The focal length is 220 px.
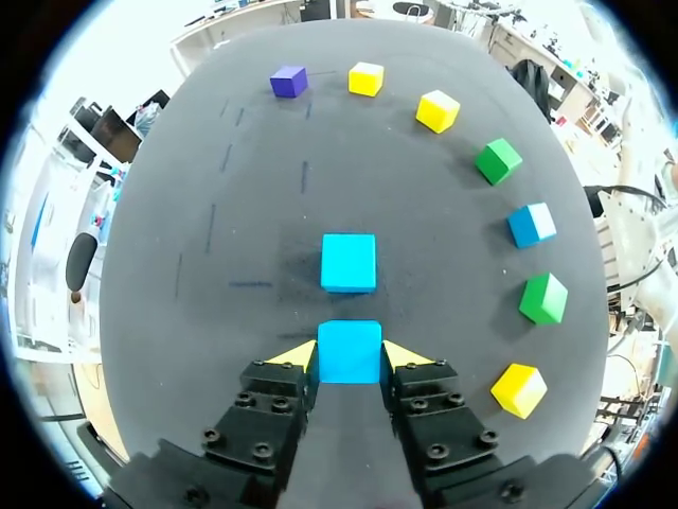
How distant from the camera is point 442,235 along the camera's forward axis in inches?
6.20

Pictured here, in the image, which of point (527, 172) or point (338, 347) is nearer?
point (338, 347)

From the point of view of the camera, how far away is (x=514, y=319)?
0.14 metres

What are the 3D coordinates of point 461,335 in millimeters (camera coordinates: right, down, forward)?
(80, 55, 139)

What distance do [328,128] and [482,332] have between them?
22.0 cm

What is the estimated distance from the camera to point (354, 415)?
0.416 feet

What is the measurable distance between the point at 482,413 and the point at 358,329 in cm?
13.5

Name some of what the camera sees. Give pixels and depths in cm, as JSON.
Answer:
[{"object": "blue cube", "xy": [350, 352], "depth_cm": 9.9}]

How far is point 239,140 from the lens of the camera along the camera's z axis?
0.19 m

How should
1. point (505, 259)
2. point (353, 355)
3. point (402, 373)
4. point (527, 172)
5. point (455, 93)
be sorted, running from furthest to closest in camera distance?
point (455, 93)
point (527, 172)
point (505, 259)
point (353, 355)
point (402, 373)

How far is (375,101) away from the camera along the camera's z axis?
198mm

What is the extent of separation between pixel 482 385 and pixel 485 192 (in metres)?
0.16

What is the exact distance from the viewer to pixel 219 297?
14.8 cm

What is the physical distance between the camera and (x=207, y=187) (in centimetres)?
17.4

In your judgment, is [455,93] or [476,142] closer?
[476,142]

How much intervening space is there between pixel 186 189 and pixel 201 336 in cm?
14.5

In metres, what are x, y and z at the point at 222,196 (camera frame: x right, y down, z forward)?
(-0.112, -0.056, 0.170)

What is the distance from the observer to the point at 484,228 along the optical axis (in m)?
0.16
